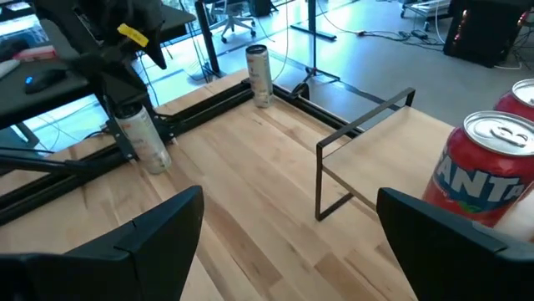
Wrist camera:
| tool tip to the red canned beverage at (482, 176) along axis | 9.1cm |
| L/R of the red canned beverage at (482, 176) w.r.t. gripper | Right |
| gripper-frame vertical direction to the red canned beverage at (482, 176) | Down |
